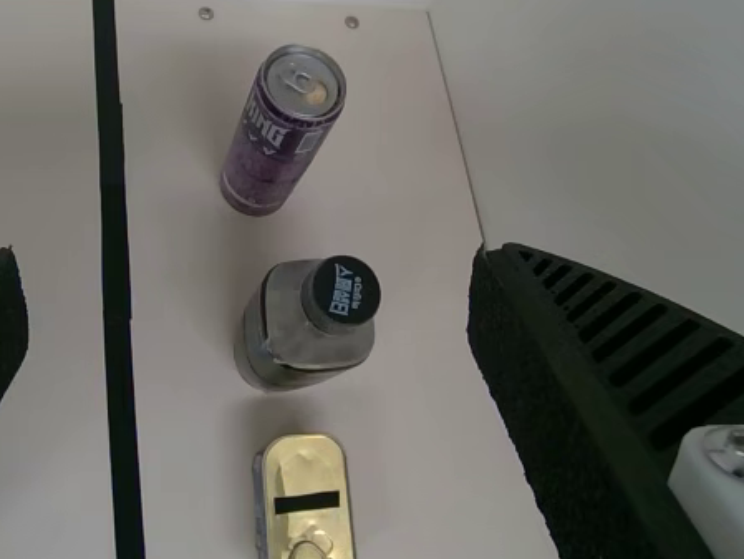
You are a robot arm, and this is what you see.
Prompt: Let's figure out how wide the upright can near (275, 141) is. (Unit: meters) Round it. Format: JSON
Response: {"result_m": 0.06}

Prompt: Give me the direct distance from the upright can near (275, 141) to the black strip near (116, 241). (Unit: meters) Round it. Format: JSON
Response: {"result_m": 0.16}

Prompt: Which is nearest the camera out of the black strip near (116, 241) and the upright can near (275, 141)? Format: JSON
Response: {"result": "upright can"}

